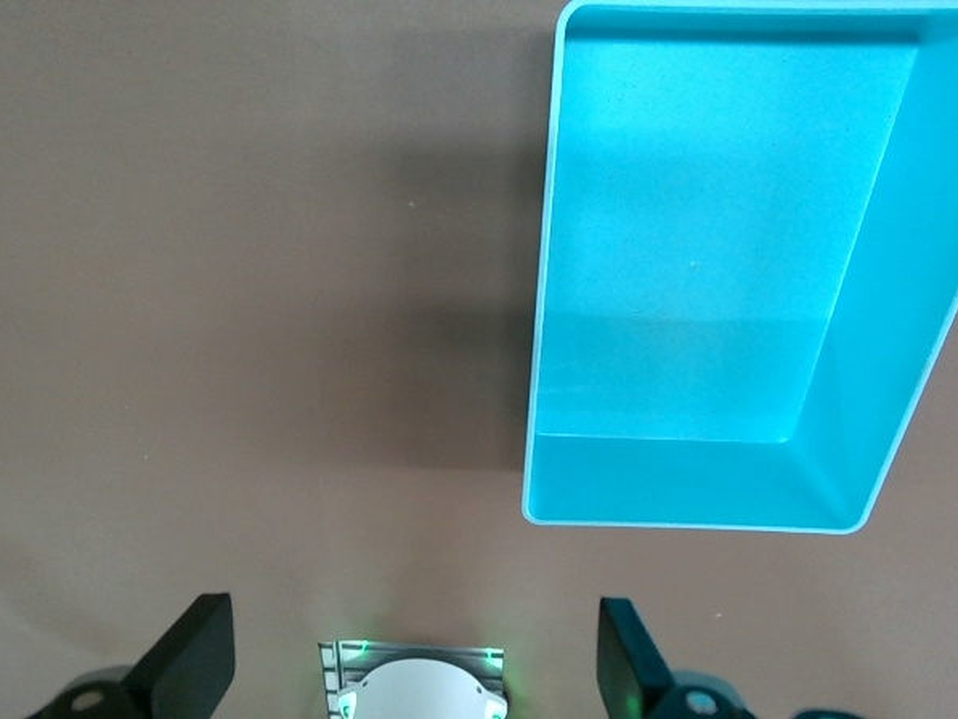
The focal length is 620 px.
Is the turquoise bin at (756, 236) within a radius of 17 cm around the gripper fingertips? (yes/no) No
